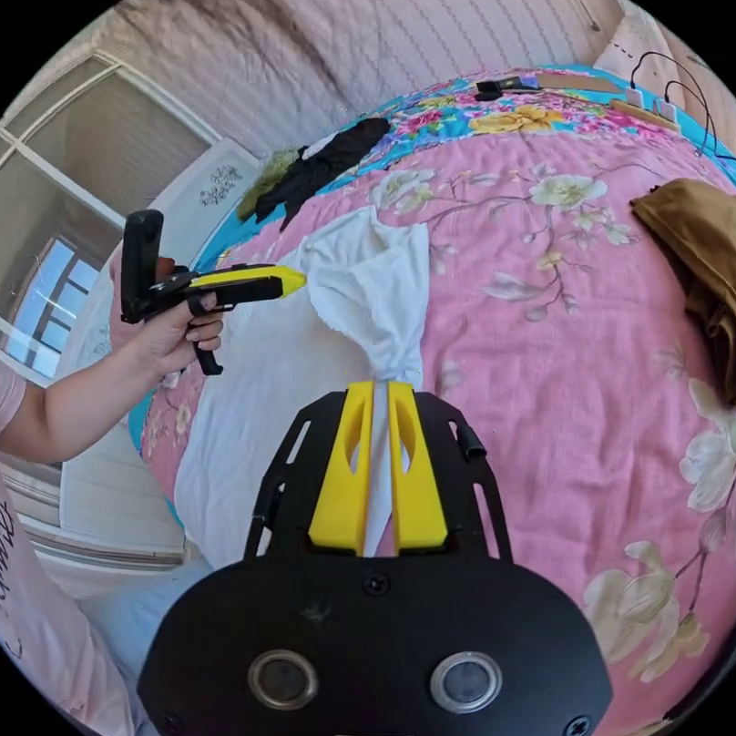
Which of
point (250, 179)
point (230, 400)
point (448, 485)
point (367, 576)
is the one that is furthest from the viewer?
point (250, 179)

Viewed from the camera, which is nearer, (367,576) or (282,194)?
(367,576)

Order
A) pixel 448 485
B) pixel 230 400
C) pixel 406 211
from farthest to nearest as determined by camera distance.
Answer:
pixel 230 400, pixel 406 211, pixel 448 485

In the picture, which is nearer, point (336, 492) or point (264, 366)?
point (336, 492)

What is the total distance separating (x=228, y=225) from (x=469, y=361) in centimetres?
167.8

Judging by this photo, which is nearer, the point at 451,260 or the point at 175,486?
the point at 451,260

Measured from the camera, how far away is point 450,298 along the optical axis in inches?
9.80

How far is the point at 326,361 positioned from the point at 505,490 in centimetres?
23.7

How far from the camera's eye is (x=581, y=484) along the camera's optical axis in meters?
0.123

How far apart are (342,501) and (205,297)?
224 mm

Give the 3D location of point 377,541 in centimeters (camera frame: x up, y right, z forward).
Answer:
(-13.8, 0.6, 17.5)

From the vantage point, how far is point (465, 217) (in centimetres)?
27.9

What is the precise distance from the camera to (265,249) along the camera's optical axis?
2.077ft

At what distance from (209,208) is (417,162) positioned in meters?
1.586

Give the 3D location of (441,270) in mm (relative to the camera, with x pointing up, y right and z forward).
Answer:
(111, 81, 269)

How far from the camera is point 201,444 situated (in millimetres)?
413

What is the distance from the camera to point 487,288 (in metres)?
0.230

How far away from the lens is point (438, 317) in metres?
0.248

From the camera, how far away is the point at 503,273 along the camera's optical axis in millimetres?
228

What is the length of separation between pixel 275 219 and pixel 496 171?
0.711m

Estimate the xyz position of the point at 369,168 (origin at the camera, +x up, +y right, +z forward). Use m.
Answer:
(0.531, -0.002, 0.566)

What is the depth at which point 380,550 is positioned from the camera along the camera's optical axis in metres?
0.171

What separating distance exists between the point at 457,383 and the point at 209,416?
448 millimetres
